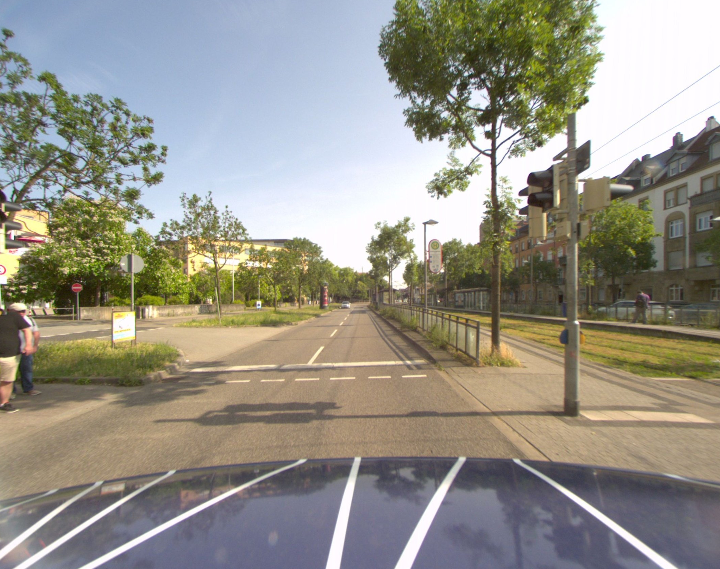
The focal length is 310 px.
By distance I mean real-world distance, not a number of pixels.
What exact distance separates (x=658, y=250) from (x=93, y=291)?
57.7 metres

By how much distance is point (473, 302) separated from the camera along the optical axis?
40.7 m

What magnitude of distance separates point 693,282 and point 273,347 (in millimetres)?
42554

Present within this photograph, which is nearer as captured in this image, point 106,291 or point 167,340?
point 167,340

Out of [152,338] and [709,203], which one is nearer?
[152,338]

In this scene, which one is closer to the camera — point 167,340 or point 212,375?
point 212,375

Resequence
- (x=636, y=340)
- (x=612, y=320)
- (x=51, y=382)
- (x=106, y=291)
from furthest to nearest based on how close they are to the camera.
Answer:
(x=106, y=291) > (x=612, y=320) > (x=636, y=340) > (x=51, y=382)

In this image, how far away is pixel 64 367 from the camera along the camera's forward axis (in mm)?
7048

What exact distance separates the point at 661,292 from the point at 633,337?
108 feet

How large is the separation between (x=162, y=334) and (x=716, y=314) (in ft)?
79.3

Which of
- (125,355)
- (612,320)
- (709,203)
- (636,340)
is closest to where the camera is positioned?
(125,355)

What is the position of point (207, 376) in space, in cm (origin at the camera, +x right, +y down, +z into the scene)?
(-367, 221, 725)

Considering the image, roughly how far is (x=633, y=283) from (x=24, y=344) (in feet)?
175

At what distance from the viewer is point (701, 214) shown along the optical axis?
3152 cm

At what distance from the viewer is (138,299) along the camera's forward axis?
28.6 meters

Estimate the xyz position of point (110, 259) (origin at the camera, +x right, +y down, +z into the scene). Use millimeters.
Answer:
(-18037, -1756, 22322)

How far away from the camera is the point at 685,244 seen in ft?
111

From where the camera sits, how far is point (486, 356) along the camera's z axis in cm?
716

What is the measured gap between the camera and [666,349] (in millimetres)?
10050

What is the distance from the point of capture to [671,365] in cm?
764

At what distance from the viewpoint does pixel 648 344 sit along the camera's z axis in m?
11.1

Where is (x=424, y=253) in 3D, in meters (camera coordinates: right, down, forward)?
(2.58, -1.24, 12.63)

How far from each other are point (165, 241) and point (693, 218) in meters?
47.5
